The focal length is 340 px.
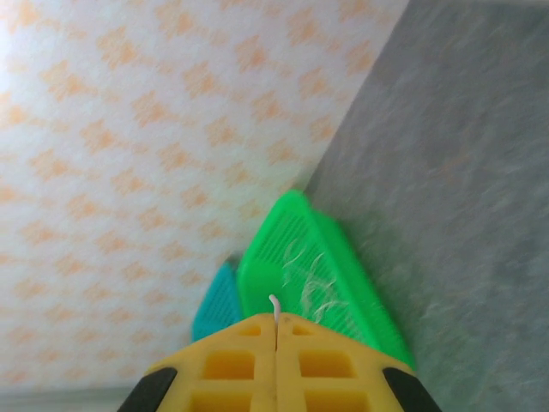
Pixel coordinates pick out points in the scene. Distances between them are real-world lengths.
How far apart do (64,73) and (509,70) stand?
23.12 inches

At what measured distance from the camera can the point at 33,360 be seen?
76.5 cm

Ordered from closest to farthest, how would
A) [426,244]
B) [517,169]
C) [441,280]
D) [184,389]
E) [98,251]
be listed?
[184,389] → [517,169] → [441,280] → [426,244] → [98,251]

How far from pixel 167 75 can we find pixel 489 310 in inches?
21.06

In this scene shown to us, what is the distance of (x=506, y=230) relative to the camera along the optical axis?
14.21 inches

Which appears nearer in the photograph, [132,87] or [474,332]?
[474,332]

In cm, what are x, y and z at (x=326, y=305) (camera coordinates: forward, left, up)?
(57.5, -8.3, -17.5)

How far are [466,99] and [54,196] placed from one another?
65.5 cm

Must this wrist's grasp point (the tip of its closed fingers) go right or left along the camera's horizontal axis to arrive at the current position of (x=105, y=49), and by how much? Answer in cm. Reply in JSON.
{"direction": "left", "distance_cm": 24.8}

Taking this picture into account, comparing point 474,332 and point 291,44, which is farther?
point 291,44

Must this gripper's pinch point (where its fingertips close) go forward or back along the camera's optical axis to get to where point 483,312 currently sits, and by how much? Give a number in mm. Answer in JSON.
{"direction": "forward", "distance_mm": 271}

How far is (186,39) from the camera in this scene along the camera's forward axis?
50.1 cm

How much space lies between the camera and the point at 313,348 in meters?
0.071

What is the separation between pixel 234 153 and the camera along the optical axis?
631 mm

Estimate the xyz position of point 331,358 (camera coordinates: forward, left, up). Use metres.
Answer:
(0.072, -0.012, -0.033)

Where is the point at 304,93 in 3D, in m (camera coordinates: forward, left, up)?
(0.607, -0.047, 0.198)

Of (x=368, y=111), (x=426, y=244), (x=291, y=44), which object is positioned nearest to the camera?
(x=426, y=244)

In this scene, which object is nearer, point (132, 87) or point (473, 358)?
point (473, 358)

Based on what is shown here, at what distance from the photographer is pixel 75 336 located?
0.764m

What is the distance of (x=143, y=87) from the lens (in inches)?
20.47

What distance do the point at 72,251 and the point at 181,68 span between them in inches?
16.04

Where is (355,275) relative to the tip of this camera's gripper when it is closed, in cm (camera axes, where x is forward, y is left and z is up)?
(38.0, -10.9, -6.6)

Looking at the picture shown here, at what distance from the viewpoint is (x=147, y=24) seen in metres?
0.474

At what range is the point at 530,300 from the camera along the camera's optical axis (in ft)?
1.082

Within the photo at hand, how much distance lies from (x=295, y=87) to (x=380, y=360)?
579 mm

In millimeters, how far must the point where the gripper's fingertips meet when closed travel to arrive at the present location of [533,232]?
358

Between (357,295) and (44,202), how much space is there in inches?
21.12
